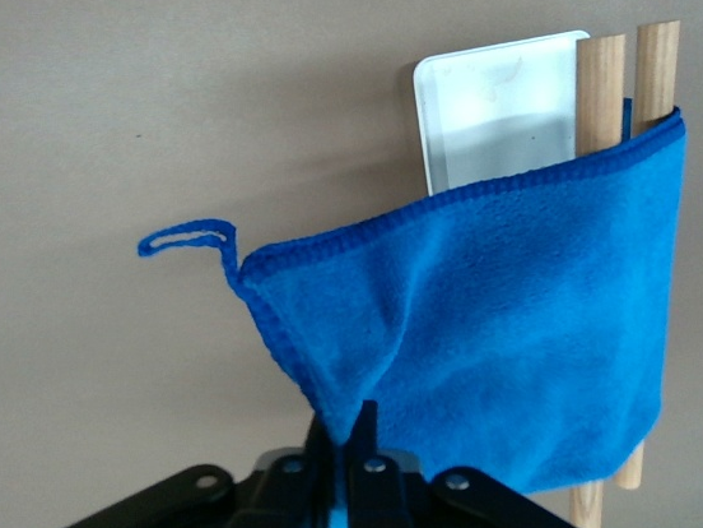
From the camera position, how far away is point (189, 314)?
318mm

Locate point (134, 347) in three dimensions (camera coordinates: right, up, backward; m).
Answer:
(-0.138, -0.053, -0.322)

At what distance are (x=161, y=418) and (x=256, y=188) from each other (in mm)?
173

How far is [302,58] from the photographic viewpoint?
27.5 centimetres

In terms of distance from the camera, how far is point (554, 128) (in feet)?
0.963

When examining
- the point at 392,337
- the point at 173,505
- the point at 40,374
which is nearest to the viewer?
the point at 173,505

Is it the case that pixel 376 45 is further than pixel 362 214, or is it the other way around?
pixel 362 214

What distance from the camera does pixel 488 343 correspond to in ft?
0.544

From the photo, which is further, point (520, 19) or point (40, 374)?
point (40, 374)

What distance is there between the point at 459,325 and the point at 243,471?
0.870 ft

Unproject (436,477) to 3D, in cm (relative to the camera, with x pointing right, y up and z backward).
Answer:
(2.0, -4.9, -11.3)

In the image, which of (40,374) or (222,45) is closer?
(222,45)

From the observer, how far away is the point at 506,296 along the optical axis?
0.533ft

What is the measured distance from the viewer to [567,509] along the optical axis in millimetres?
407

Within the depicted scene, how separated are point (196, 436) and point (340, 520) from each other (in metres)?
0.247

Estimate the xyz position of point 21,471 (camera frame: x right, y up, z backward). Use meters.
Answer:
(-0.222, -0.139, -0.343)

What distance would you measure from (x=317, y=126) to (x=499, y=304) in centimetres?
17.0

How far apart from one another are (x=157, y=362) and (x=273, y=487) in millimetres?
242

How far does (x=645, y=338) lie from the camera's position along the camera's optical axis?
0.653 ft

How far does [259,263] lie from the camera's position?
0.128 meters

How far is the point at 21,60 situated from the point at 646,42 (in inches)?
11.72

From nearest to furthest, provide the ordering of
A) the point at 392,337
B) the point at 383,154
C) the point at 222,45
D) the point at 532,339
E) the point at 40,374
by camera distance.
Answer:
1. the point at 392,337
2. the point at 532,339
3. the point at 222,45
4. the point at 383,154
5. the point at 40,374

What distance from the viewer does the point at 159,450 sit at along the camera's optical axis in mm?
349
